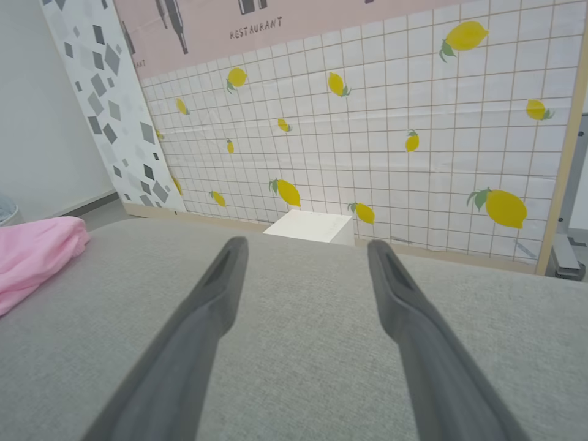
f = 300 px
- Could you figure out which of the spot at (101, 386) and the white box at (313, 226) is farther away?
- the white box at (313, 226)
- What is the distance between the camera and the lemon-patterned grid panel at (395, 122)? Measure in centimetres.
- 70.1 centimetres
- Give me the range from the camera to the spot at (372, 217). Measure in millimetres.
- 850 millimetres
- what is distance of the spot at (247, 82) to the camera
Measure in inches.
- 34.1 inches
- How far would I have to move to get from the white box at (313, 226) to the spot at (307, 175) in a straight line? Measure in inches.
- 6.2 inches
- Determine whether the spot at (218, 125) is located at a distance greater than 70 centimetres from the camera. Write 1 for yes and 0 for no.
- 1
